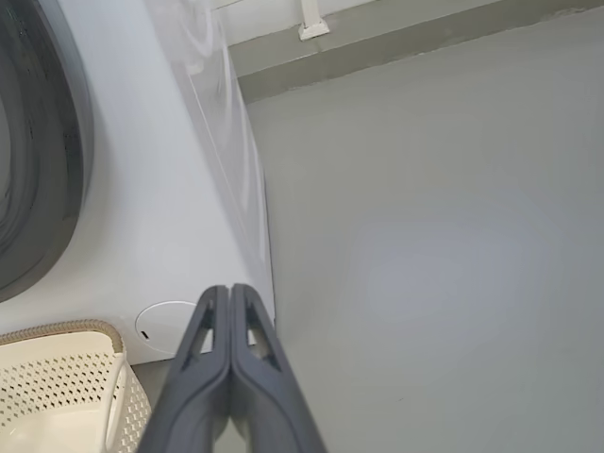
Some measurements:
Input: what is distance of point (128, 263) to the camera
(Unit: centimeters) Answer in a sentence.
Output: Point (128, 263) appears at a camera distance of 45.5 cm.
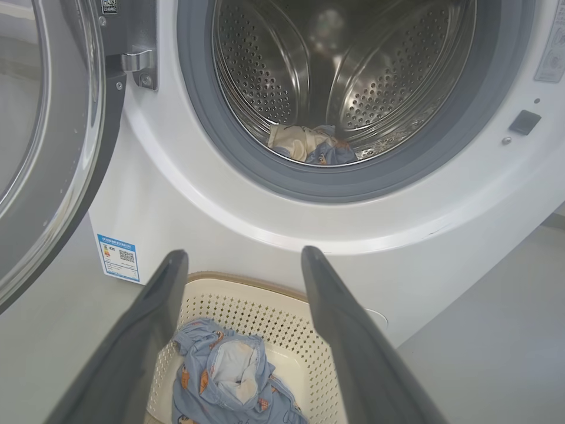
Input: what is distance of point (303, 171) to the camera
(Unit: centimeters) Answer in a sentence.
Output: Point (303, 171) appears at a camera distance of 37.5 cm.
